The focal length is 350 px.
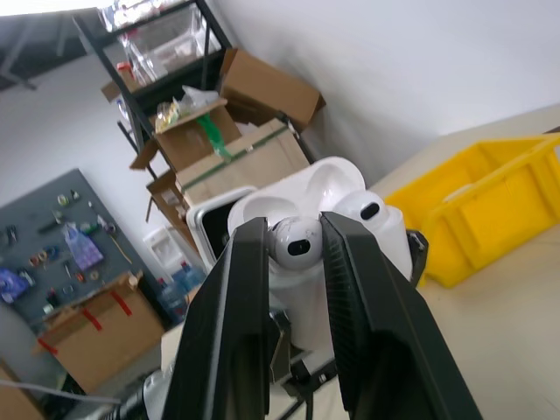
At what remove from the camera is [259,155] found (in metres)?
1.107

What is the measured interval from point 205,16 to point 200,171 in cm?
76.0

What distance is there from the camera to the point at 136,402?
324mm

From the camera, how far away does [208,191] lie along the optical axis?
41.88 inches

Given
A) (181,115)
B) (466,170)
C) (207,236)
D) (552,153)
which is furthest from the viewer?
(181,115)

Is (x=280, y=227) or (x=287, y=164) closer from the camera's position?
(x=280, y=227)

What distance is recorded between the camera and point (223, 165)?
1.075 m

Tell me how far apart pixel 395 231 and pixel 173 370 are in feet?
0.272

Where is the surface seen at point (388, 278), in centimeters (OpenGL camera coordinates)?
(2.2, -1.3, -6.6)

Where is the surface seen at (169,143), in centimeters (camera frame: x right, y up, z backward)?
(-32.1, 19.8, -104.5)

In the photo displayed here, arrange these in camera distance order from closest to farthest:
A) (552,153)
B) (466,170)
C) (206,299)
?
(206,299)
(552,153)
(466,170)

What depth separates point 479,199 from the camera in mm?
324

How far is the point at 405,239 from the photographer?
0.388 ft

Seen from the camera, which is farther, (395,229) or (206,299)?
(395,229)

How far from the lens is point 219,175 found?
1.071m

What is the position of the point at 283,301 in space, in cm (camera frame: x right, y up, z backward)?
(0.2, -2.8, -10.4)

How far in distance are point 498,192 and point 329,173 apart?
10.62 inches

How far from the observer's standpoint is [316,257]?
0.095 meters

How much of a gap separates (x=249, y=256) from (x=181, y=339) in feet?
0.069

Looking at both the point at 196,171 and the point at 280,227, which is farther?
the point at 196,171

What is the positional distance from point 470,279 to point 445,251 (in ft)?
0.129

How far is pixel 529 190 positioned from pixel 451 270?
0.361ft

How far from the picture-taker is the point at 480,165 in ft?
1.455
